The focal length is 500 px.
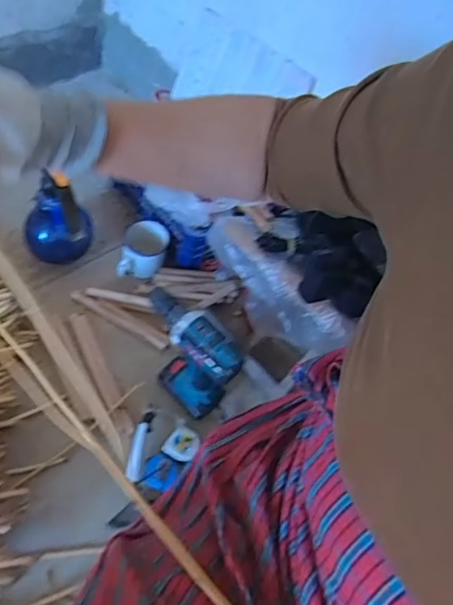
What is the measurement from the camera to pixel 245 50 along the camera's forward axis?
96.7 cm

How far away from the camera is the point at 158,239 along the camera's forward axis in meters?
1.020

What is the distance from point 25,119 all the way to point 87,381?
667 mm

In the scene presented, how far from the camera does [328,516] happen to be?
15.14 inches

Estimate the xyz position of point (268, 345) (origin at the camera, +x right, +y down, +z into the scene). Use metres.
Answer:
(0.068, 0.072, 0.969)

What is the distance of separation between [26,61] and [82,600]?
4.146ft

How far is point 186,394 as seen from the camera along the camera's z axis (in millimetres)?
893

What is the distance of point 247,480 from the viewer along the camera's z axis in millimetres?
453

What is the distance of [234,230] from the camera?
772mm

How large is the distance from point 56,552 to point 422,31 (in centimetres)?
94.0

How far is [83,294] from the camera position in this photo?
38.35 inches

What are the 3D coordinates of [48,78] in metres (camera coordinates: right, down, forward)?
(-0.495, -0.626, 1.254)

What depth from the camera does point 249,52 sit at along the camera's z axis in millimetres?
962

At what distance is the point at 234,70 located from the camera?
1.004 meters

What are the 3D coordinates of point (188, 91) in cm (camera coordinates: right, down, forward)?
(-9.0, -48.3, 108.0)

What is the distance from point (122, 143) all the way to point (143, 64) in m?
1.034

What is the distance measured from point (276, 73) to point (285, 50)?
0.160 feet

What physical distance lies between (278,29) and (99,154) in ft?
2.306
